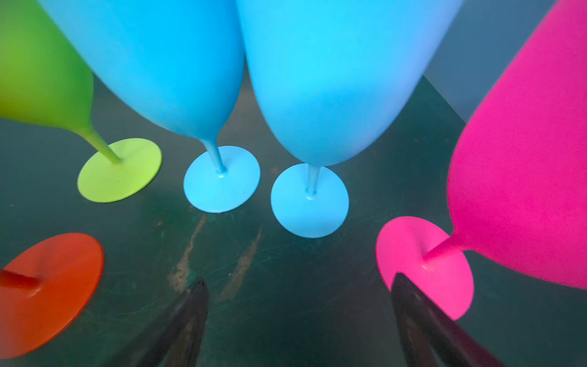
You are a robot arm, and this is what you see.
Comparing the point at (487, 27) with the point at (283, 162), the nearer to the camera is the point at (283, 162).
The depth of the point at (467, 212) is 0.097 metres.
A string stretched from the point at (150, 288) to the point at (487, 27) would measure 0.483 metres.
